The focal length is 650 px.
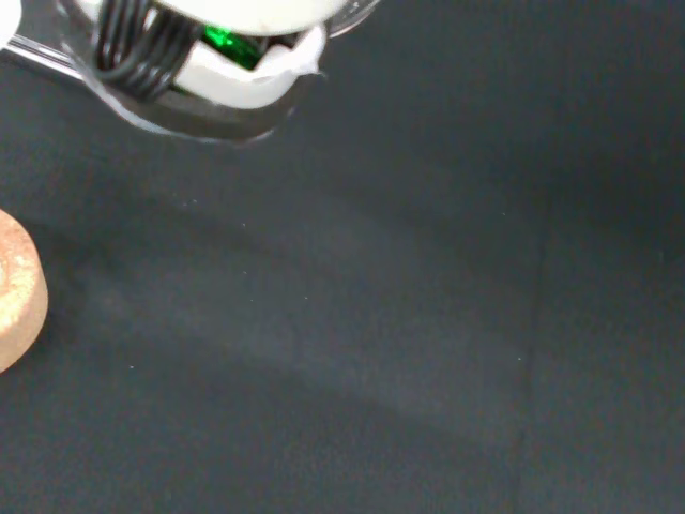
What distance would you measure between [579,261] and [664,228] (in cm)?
7.5

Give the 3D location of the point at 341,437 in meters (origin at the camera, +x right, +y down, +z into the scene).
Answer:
(-0.002, 0.083, 0.303)

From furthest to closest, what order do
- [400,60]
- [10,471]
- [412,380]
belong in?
[400,60] → [412,380] → [10,471]

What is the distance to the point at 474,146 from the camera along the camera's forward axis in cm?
41.9

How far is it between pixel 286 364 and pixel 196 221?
0.091m

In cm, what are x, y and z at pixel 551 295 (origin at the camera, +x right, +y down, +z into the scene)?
(11.7, 2.1, 37.3)

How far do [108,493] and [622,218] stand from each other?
13.08 inches

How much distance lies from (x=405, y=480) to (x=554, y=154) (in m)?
0.242

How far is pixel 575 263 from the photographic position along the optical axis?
1.277 ft

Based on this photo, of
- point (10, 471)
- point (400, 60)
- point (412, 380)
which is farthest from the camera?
point (400, 60)

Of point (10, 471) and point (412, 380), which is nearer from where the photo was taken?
point (10, 471)

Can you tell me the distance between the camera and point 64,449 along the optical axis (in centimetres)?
27.4

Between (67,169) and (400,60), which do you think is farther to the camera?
(400,60)

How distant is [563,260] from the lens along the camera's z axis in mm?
388

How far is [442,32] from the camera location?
47.0 centimetres

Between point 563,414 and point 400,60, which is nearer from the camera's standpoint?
point 563,414

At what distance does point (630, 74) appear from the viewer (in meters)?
0.498

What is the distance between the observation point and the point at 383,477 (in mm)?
298

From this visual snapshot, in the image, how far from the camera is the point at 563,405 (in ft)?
1.113

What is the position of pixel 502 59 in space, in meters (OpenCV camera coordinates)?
(0.112, -0.142, 0.471)

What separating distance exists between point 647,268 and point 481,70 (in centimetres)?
17.4

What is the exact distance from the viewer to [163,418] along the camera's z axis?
289 mm

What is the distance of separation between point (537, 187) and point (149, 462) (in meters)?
0.277
